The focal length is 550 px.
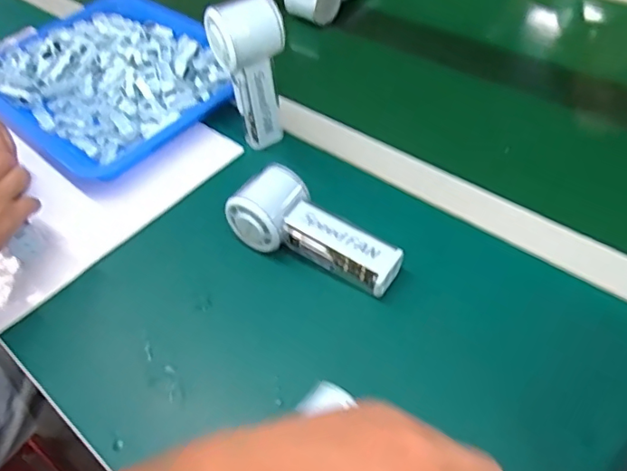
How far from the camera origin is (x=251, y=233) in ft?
1.588

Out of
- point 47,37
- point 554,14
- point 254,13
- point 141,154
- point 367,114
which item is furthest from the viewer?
point 554,14

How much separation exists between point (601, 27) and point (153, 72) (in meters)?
0.819

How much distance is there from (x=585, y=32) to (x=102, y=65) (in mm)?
849

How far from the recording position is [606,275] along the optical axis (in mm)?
480

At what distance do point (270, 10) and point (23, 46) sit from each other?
429 mm

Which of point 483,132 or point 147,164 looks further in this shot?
point 483,132

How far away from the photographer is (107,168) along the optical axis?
565 millimetres

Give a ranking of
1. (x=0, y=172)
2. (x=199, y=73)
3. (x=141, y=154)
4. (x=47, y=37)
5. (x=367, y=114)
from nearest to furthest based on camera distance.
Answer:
(x=0, y=172) → (x=141, y=154) → (x=199, y=73) → (x=47, y=37) → (x=367, y=114)

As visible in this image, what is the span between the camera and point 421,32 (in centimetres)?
92.9

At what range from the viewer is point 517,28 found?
1050 mm

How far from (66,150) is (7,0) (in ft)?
2.055

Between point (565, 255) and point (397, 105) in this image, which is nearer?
point (565, 255)

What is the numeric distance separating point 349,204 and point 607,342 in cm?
24.6

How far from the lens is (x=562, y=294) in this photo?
0.490 meters

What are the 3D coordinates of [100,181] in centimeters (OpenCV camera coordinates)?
(-22.1, -5.6, 56.1)

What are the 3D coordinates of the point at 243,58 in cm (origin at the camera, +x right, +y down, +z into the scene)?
(-6.6, -16.7, 51.7)

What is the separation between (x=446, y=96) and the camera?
39.25 inches

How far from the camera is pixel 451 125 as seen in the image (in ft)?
3.400

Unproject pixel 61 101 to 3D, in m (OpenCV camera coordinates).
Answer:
(-0.315, -0.166, 0.672)

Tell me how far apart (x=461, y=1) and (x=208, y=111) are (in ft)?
1.942

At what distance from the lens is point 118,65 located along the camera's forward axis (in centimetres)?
68.7

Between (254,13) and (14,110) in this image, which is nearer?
(254,13)
